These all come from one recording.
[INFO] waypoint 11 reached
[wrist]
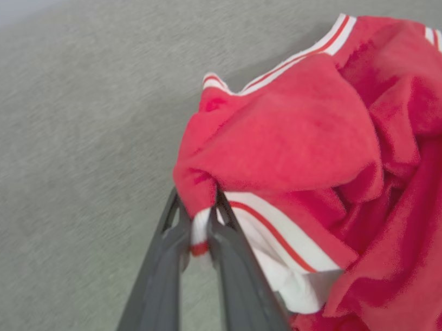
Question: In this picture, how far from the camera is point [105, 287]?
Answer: roughly 6.7 inches

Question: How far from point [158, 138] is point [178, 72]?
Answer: roughly 2.2 inches

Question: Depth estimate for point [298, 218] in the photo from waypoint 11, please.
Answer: roughly 5.1 inches

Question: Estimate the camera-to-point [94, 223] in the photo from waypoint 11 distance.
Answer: roughly 6.9 inches

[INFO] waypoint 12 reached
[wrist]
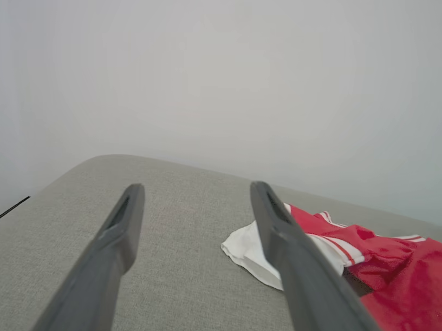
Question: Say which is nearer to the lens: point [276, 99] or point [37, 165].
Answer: point [276, 99]

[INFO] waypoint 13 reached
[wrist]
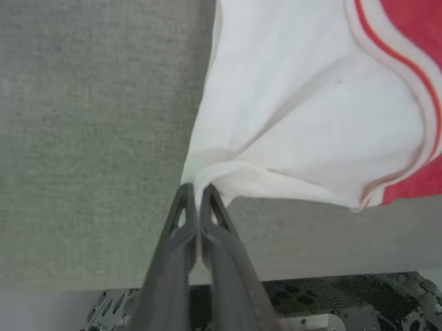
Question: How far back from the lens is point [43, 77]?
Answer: roughly 4.3 inches

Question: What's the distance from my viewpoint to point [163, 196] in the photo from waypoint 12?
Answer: roughly 16.0 inches

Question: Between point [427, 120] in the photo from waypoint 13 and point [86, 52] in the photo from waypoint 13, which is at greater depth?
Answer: point [427, 120] in the photo from waypoint 13

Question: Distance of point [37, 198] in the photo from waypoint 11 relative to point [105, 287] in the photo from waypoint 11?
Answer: roughly 3.1 inches

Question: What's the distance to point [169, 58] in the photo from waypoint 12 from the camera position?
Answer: roughly 22.7 inches

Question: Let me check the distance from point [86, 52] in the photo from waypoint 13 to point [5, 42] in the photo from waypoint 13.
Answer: roughly 1.3 inches

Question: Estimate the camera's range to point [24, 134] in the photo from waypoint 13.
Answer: roughly 4.4 inches

